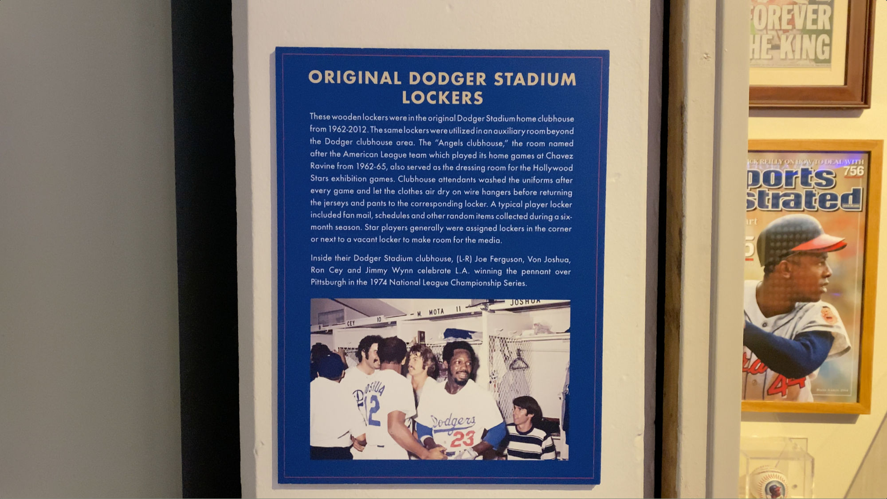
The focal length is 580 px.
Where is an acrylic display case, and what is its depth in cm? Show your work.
Pixel: (775, 467)
Endpoints: (739, 463), (812, 471)
Apparent span = sqrt((812 - 739)^2 + (471 - 463)^2) = 73 px
Real span: about 9.4 cm
Distance = focal length * real span / apparent span = 580 * 9.4 / 73 = 74.7 cm
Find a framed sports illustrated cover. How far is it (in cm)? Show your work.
Pixel: (809, 273)
Endpoints: (803, 412), (817, 140)
Apparent span = sqrt((817 - 803)^2 + (412 - 140)^2) = 272 px
Real span: about 33.3 cm
Distance = focal length * real span / apparent span = 580 * 33.3 / 272 = 71.0 cm
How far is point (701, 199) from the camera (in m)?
0.430
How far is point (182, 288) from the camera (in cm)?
46.3
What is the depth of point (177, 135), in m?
0.456
